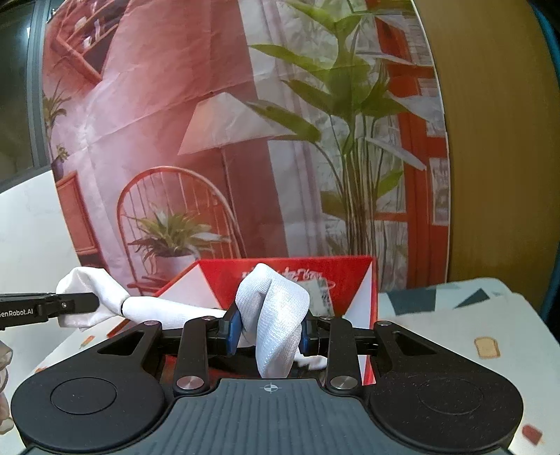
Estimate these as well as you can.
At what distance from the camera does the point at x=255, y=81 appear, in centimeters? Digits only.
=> 47.6
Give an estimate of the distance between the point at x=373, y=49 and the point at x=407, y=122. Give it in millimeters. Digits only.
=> 170
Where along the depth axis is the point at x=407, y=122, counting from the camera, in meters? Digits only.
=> 0.433
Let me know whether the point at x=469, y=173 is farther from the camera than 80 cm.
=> no
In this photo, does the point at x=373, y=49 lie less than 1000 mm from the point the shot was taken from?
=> yes
